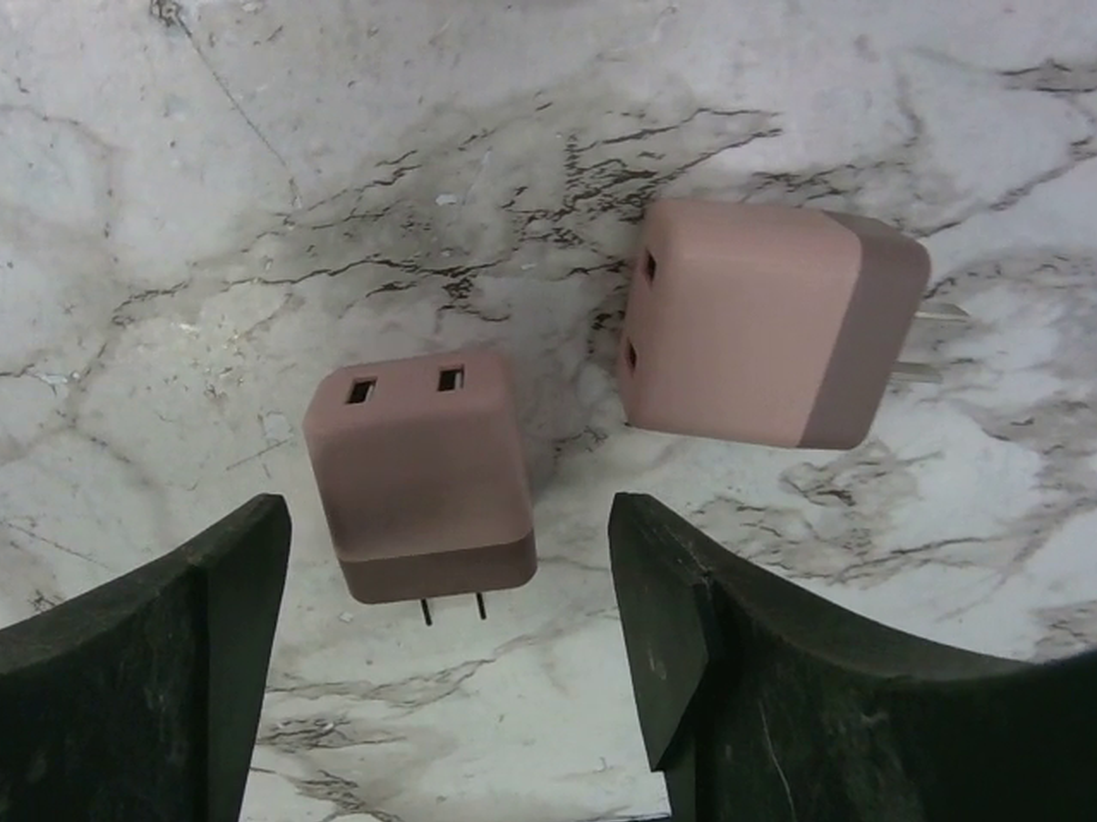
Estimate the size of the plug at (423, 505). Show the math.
Physical size: about 4.9 cm
Edges: (401, 362), (437, 596)
Apparent size = sqrt((437 - 401)^2 + (596 - 362)^2) = 237 px
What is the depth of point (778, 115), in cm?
13.5
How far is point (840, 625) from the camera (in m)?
0.08
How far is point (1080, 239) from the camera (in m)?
0.15
